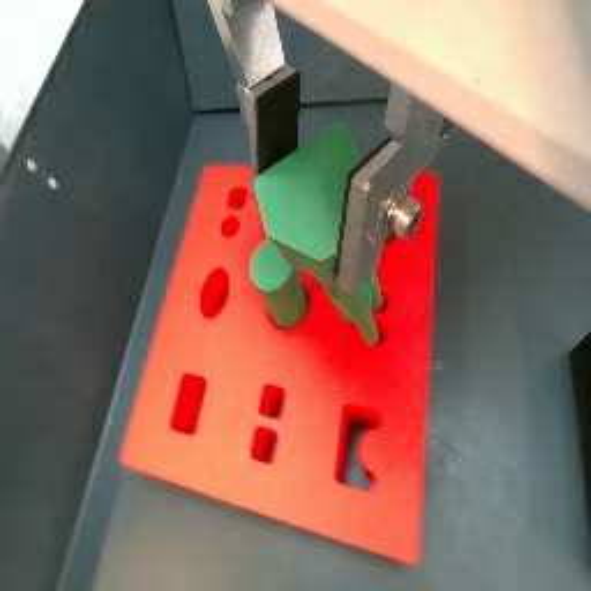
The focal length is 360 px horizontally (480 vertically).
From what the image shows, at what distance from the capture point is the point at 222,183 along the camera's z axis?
1.201ft

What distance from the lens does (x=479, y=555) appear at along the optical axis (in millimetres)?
257

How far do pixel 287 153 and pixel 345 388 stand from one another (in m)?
0.161

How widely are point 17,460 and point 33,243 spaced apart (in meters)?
0.137

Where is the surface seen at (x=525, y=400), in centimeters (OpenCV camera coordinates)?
(18.7, 6.1, 28.3)

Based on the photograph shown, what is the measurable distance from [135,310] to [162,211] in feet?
0.320

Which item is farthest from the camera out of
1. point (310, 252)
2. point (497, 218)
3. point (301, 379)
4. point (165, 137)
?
point (165, 137)

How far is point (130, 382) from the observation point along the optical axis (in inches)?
14.63

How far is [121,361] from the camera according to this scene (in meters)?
0.380

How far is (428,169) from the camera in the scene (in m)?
0.375

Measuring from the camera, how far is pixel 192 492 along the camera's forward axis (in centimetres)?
31.9

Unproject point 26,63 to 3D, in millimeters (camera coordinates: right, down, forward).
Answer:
(-286, -192, 391)

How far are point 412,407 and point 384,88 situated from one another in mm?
283

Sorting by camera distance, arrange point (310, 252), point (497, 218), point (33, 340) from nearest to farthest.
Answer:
point (310, 252), point (33, 340), point (497, 218)

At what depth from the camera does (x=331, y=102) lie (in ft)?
1.432

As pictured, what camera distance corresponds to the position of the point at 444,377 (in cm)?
30.3

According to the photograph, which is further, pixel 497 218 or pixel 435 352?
pixel 497 218

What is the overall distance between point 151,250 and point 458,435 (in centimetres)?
34.5

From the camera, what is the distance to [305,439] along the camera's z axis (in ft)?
0.862

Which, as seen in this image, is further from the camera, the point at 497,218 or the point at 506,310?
the point at 497,218

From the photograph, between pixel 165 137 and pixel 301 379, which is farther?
pixel 165 137

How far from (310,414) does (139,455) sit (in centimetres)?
14.1

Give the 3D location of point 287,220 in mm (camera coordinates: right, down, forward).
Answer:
(0, -22, 137)
